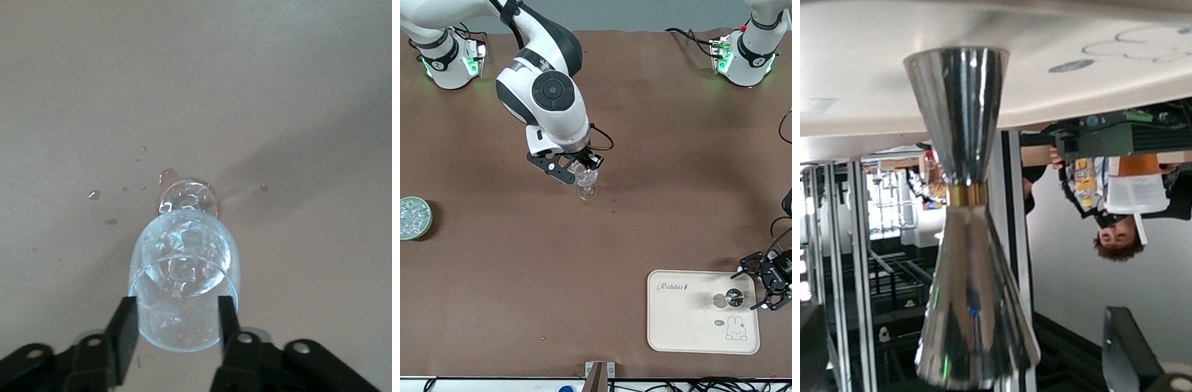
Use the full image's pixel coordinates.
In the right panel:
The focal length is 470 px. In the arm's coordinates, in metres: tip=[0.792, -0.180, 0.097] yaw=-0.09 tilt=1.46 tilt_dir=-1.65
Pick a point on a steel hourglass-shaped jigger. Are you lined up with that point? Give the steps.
Steel hourglass-shaped jigger: pixel (966, 212)
Going straight down, the gripper lands at: (963, 319)
Gap right in the image ~ 0.004 m
Gap up in the image ~ -0.010 m, after correcting for the viewing angle (in raw pixels, the point is above the landing spot)
Image right, in the arm's axes = (cos(yaw), sin(yaw)) = (cos(-0.09), sin(-0.09)) = (0.996, -0.090)
Image up, in the arm's axes = (-sin(yaw), cos(yaw)) = (0.090, 0.996)
Move = gap right * image right + gap up * image up = 0.004 * (0.996, -0.090) + (-0.010) * (0.090, 0.996) = (0.003, -0.010) m
Goal = tip + move = (0.792, -0.180) + (0.003, -0.010) = (0.795, -0.190) m
Length of the move = sqrt(0.003**2 + (-0.010)**2) = 0.010 m
Lined up (within 0.02 m)? 0.010 < 0.02, so yes
